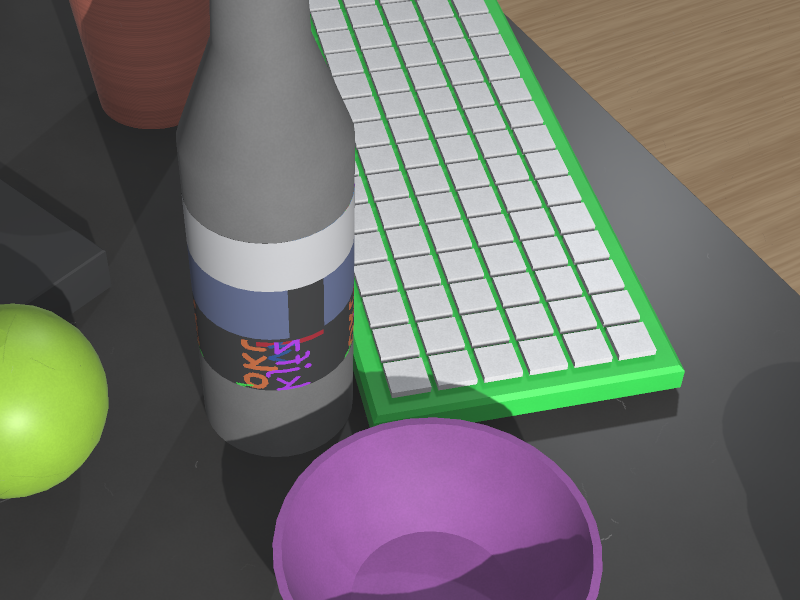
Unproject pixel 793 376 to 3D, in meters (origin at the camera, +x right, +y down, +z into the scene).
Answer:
(0.165, 0.032, 0.587)

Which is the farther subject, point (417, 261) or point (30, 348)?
point (417, 261)

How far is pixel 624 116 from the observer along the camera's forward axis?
175.4 centimetres

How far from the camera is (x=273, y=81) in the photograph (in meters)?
0.435

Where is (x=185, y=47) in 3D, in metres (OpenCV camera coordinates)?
(-0.100, -0.118, 0.656)

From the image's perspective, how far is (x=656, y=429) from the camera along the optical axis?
56.5 cm

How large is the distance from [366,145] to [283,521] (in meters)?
0.233

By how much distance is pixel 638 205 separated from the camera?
65.9cm

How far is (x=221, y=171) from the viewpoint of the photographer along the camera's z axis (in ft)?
1.477

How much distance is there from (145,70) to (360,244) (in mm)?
140

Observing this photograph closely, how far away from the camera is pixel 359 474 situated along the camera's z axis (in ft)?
1.683

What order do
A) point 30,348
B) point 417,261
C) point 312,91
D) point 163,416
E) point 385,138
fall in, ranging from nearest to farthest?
point 312,91
point 30,348
point 163,416
point 417,261
point 385,138

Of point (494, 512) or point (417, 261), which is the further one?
point (417, 261)

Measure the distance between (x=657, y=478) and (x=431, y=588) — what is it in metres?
0.105

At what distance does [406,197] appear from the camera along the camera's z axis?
636mm

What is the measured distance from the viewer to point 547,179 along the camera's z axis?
64.4cm

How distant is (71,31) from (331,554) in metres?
0.367
